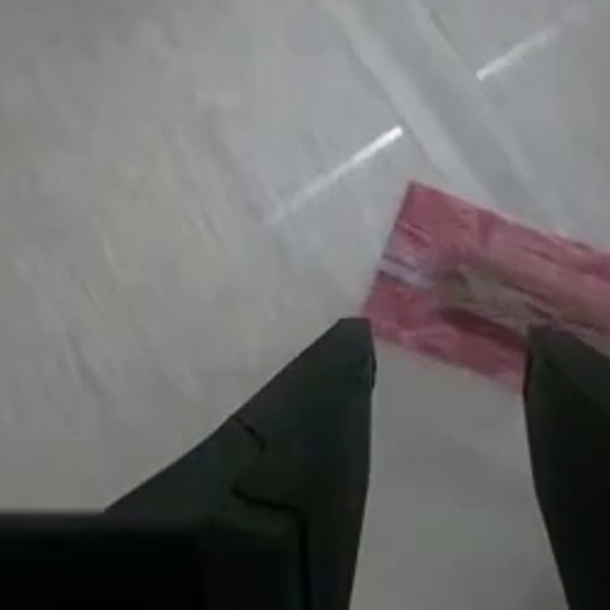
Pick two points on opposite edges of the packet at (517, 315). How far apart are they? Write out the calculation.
True size ~ 5.8 cm
Opposite edges: (495, 378), (547, 234)
Apparent size = sqrt((547 - 495)**2 + (378 - 234)**2) = 153 px
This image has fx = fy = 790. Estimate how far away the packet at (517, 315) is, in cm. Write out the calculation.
Depth = focal length * true size / apparent size = 790 * 5.8 / 153 = 29.9 cm
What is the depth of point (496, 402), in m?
0.292
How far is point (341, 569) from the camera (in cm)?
8.2
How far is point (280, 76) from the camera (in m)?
0.312
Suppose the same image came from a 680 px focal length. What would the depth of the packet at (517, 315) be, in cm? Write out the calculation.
Depth = focal length * true size / apparent size = 680 * 5.8 / 153 = 25.8 cm
